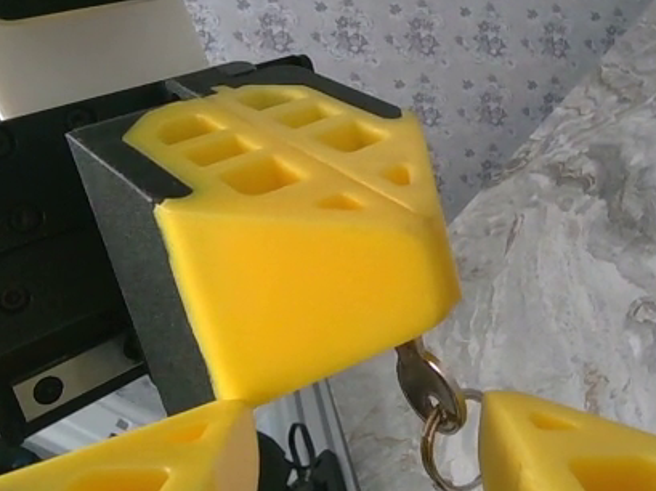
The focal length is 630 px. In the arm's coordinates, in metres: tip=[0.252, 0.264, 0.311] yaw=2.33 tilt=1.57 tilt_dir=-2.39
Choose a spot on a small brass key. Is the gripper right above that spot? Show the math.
Small brass key: pixel (421, 379)
Going straight down, the gripper lands at: (368, 424)
Error right in the image ~ 0.008 m
Error up in the image ~ 0.006 m
Image right, in the arm's axes = (cos(yaw), sin(yaw)) = (cos(2.33), sin(2.33)) = (-0.688, 0.725)
Image up, in the arm's axes = (-sin(yaw), cos(yaw)) = (-0.725, -0.688)
Move = error right * image right + error up * image up = 0.008 * (-0.688, 0.725) + 0.006 * (-0.725, -0.688) = (-0.010, 0.002) m
New position = tip + move = (0.252, 0.264) + (-0.010, 0.002) = (0.242, 0.266) m
Length of the move = sqrt((-0.010)**2 + 0.002**2) = 0.010 m
Lined up (within 0.02 m)? 0.010 < 0.02, so yes
